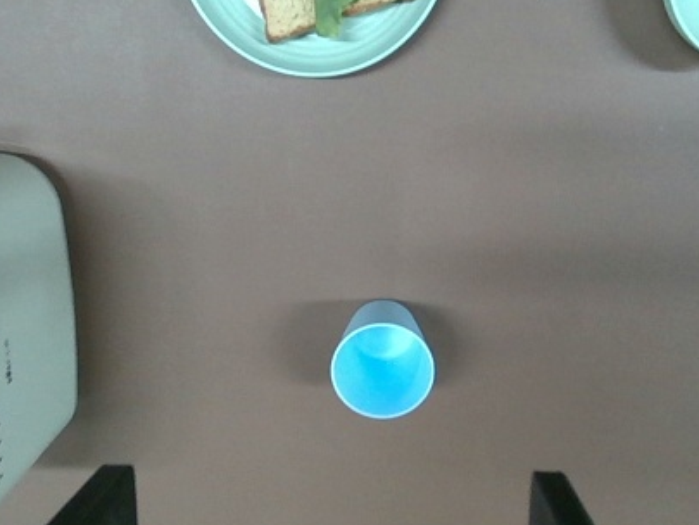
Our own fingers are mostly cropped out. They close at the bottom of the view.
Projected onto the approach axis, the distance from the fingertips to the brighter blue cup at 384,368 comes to 40 cm.
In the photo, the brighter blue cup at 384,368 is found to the right of the gripper.
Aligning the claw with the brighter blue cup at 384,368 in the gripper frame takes 2 cm right and 7 cm down.
